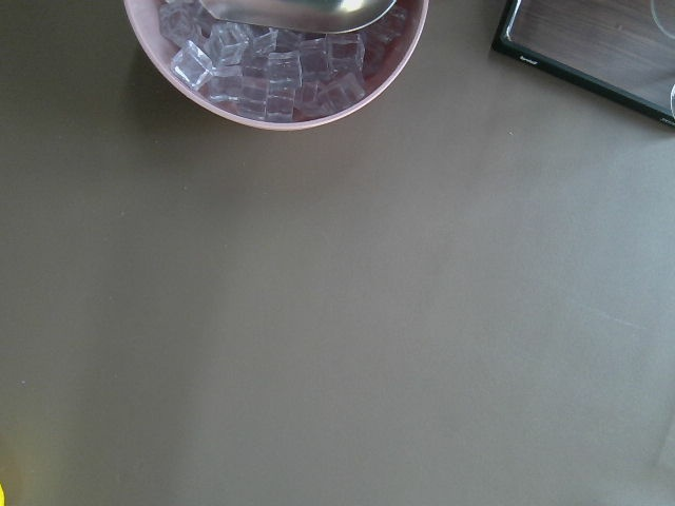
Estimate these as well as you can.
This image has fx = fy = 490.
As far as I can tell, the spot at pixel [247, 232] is 404 millimetres from the camera.
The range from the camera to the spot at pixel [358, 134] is 414 millimetres.
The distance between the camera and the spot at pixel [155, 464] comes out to 398 millimetres.
